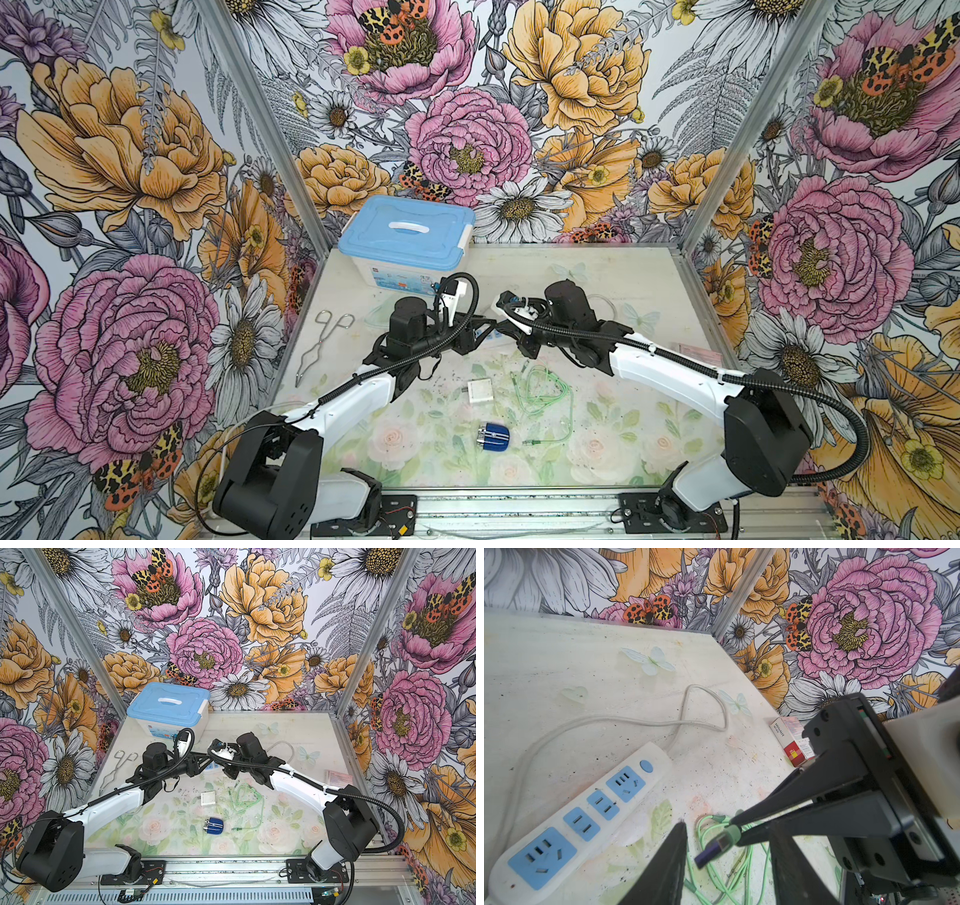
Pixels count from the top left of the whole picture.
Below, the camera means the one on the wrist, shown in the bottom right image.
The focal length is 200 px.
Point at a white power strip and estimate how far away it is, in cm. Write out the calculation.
Pixel: (580, 822)
Edge pixels: (559, 810), (594, 850)
Size in the image = √((594 - 559)² + (850 - 810)²) = 53 px
Real size ≈ 5.0 cm
Depth = focal length × real size / size in the image = 200 × 5.0 / 53 = 18.9 cm
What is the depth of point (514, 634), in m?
0.306
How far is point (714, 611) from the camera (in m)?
0.741
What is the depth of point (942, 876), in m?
0.100
